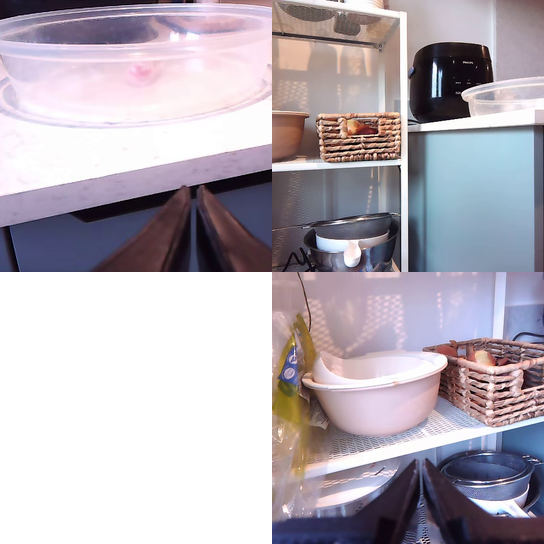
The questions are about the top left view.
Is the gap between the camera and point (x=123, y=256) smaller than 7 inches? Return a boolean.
true

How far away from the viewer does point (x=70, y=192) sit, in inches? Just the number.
8.9

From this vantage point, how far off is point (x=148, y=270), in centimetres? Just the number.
8.1

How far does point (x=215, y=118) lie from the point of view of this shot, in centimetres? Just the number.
28.3

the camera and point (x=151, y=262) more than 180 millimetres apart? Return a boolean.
false

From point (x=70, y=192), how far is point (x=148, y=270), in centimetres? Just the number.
14.9

